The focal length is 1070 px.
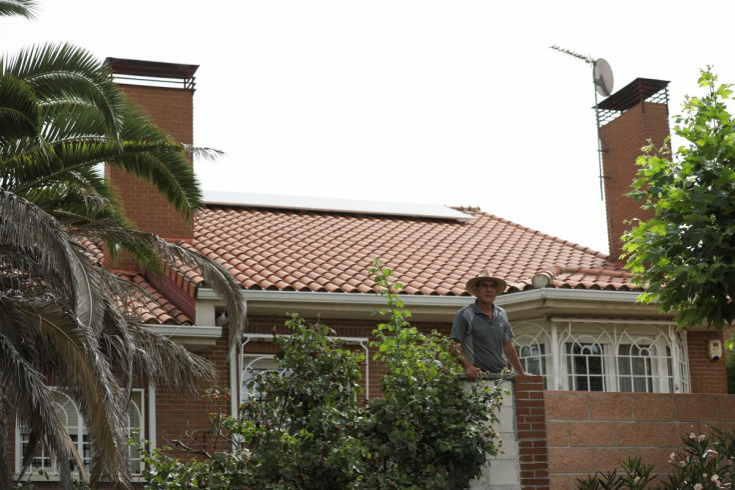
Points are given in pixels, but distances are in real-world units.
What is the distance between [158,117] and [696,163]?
1026cm

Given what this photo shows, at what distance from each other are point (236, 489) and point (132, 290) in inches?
183

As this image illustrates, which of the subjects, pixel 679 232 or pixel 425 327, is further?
pixel 425 327

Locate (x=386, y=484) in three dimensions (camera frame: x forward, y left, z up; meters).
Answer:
(8.17, -0.15, -1.82)

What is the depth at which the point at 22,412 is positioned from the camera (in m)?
9.33

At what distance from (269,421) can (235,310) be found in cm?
311

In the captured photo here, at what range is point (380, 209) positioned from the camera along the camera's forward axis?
19906mm

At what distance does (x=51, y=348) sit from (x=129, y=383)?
907 millimetres

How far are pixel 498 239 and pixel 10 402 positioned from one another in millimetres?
10822

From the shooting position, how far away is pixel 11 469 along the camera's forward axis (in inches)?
503

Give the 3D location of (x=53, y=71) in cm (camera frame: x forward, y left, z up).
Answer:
(1089, 318, 176)

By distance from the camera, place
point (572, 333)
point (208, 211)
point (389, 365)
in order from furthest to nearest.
point (208, 211)
point (572, 333)
point (389, 365)

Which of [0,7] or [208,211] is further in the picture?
[208,211]

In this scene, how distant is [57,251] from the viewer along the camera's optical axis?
30.8 feet

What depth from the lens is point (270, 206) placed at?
19.0 m

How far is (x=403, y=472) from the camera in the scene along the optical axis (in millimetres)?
8352

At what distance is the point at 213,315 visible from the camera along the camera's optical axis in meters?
13.7

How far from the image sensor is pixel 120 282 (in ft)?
37.9

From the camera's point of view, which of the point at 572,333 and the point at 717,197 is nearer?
the point at 717,197

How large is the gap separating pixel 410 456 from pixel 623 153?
37.9 ft

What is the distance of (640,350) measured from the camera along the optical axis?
15.3 meters

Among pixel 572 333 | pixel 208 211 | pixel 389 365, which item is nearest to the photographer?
pixel 389 365

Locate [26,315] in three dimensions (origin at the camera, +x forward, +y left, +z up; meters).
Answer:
(9.74, 3.09, -0.64)
